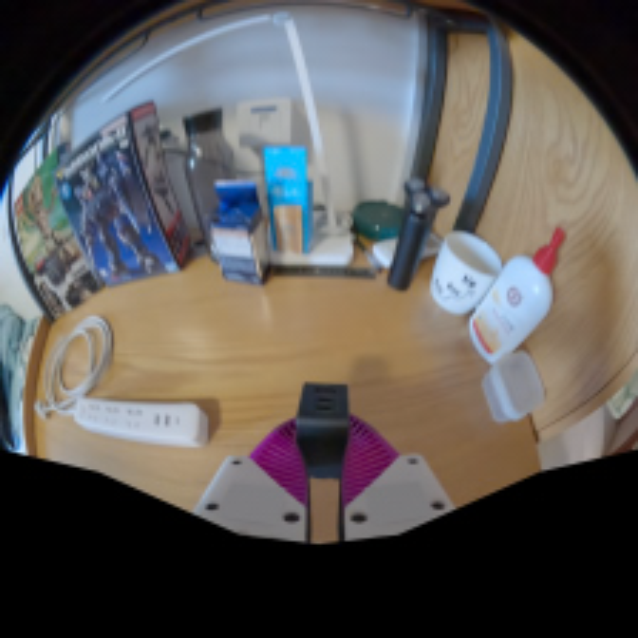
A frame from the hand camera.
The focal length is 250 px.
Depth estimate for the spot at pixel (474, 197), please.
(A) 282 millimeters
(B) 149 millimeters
A
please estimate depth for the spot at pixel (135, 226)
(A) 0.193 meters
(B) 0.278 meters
B
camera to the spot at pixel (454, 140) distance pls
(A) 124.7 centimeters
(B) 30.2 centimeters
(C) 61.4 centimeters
B
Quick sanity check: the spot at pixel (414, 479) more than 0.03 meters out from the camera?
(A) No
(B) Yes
B
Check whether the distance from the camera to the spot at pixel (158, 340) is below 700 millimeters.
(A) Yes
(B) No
A
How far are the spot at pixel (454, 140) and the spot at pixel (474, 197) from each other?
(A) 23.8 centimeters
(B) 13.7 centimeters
B
